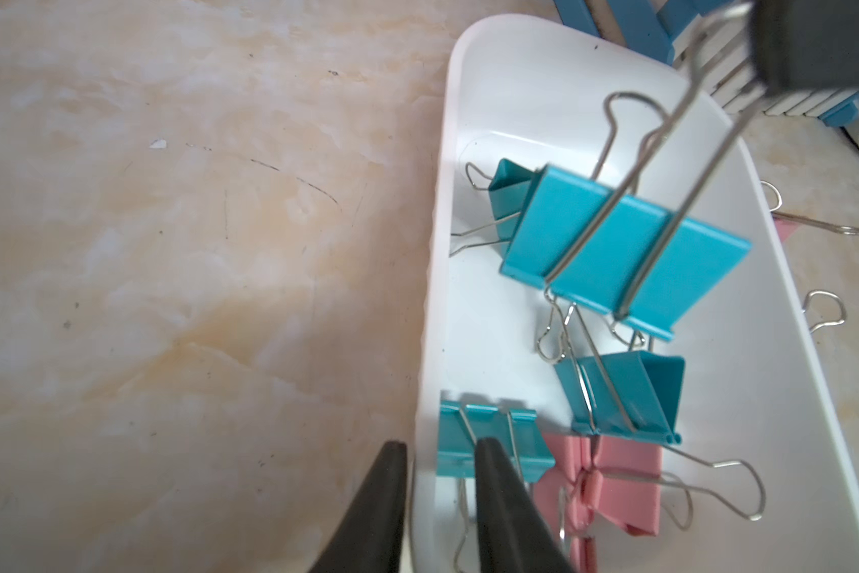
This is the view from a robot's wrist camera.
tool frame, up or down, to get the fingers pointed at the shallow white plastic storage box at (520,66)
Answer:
Up
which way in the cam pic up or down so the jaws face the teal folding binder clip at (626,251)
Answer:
up
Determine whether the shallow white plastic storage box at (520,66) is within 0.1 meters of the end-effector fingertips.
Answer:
No
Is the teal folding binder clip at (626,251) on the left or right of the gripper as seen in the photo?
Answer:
right
